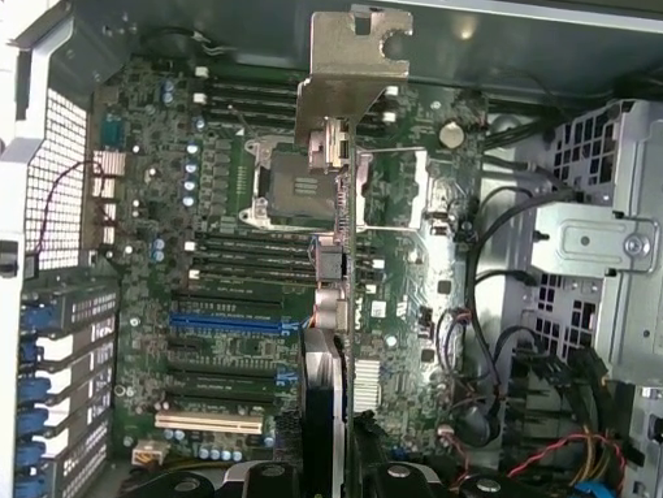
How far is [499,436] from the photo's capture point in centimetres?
41.9

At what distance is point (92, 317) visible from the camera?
1.142ft

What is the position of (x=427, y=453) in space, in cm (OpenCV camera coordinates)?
(8.0, 17.2, 42.6)

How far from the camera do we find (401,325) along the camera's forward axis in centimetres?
42.3

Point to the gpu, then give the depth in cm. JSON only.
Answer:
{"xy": [323, 401], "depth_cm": 13.7}

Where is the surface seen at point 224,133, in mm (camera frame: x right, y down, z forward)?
(-86, -92, 408)

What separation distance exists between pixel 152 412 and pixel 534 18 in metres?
0.381

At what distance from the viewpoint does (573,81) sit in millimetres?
392

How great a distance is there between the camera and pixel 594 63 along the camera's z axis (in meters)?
0.346

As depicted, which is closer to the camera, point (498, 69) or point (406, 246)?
point (498, 69)

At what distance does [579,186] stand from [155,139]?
32.9 centimetres

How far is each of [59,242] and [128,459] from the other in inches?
7.56

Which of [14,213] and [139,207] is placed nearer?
[14,213]

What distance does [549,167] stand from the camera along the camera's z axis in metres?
0.444

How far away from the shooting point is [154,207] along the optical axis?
1.320 ft

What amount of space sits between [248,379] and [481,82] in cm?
30.1

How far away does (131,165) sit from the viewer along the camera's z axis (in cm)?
40.0

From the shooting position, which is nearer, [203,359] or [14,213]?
[14,213]
